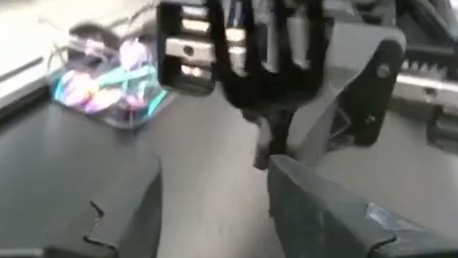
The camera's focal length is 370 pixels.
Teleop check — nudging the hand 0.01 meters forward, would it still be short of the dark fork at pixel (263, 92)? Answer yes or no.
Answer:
yes
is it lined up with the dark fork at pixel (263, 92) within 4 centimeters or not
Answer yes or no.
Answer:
yes
